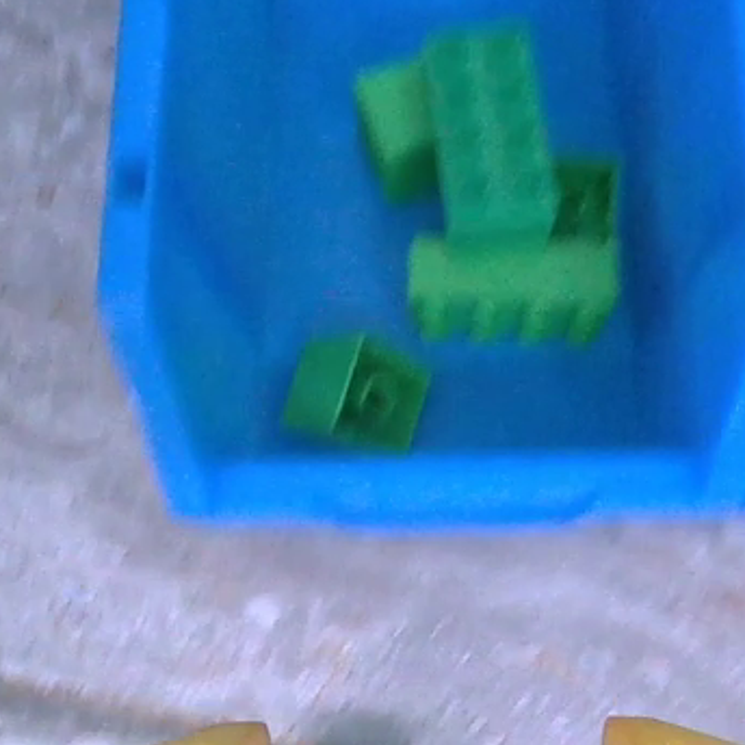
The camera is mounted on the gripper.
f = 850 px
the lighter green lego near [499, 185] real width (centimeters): 3
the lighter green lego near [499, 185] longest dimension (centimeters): 7
